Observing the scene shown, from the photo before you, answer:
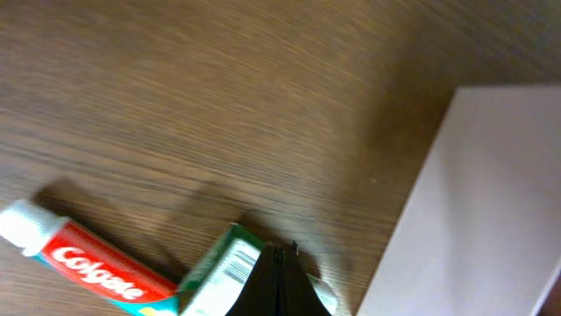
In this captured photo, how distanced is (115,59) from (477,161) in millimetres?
212

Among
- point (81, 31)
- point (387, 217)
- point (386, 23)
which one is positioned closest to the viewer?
point (81, 31)

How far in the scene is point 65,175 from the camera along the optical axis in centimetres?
15.1

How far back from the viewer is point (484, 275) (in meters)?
0.14

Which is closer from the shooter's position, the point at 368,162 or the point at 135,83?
the point at 135,83

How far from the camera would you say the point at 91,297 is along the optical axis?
16.6cm

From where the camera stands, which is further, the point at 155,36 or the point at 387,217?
the point at 387,217

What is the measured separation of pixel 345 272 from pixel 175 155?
145mm

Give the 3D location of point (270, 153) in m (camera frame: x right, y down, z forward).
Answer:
(-0.007, -0.004, 0.176)

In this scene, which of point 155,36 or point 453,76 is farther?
point 453,76

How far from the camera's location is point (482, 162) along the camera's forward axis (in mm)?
167

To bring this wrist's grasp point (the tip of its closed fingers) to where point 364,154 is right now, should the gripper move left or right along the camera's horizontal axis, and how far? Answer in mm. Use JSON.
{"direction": "right", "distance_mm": 57}

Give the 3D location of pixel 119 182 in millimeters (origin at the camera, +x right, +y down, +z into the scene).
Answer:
(-91, 13, 158)

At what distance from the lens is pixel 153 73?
15.2cm

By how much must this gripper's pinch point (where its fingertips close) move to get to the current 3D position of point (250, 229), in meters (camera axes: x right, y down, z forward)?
(-0.019, 0.012, 0.088)

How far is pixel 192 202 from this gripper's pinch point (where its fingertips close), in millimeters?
92

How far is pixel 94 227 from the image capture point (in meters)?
0.16

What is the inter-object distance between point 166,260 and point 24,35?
13.8cm

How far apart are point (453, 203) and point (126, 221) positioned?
0.20 metres

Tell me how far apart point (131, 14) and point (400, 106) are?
0.555 ft

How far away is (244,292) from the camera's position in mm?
63

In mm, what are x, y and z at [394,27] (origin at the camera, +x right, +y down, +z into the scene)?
(72, -84, 180)

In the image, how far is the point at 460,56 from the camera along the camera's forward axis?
0.644 feet

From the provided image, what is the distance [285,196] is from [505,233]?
4.70 inches

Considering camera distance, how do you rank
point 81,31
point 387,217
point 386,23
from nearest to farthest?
point 81,31 → point 386,23 → point 387,217

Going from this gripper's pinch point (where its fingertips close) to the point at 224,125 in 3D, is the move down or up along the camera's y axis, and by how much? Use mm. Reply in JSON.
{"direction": "up", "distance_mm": 53}

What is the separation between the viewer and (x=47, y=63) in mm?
140
